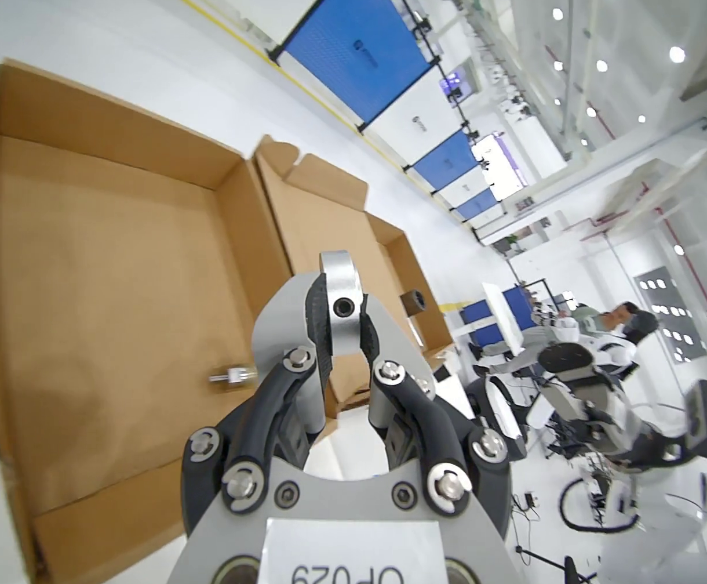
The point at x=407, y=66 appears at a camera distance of 2.9 metres.
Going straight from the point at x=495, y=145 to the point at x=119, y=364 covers 7.2 metres.
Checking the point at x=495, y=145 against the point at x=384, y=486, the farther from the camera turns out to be the point at x=495, y=145.
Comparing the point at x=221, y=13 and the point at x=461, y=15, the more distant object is the point at x=461, y=15.
